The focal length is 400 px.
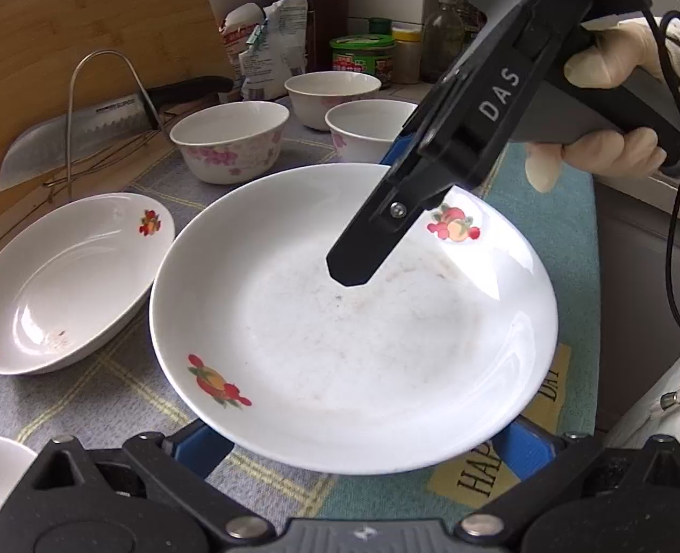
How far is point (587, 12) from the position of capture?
10.6 cm

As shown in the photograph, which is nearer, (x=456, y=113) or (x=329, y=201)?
(x=456, y=113)

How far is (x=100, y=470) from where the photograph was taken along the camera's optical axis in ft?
0.260

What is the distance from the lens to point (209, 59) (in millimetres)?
434

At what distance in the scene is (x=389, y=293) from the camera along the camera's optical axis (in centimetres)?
19.3

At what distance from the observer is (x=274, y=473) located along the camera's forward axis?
0.167 metres

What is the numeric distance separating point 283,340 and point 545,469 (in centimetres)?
12.7

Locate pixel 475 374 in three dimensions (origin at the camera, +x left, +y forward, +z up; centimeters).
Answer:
(-5.6, 15.6, -4.0)

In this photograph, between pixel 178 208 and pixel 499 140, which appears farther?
pixel 178 208

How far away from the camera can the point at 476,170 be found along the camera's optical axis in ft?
0.346

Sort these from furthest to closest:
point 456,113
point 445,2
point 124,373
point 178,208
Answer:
point 445,2 > point 178,208 > point 124,373 > point 456,113

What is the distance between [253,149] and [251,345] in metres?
0.205

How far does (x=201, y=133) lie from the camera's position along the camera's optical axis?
0.365 metres

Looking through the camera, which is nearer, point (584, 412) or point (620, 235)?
point (584, 412)

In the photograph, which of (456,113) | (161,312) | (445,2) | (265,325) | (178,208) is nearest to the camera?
(456,113)

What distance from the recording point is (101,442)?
6.75 inches

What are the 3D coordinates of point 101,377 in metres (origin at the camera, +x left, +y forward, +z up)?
(0.143, 0.203, -0.056)

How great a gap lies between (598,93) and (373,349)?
0.162 metres

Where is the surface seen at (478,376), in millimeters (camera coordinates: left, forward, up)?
(-57, 154, -41)

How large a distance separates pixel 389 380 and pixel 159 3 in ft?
1.569

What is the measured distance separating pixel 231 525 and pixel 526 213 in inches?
13.35

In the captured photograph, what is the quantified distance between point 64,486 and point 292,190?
7.12 inches

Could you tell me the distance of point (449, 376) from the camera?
16.1cm
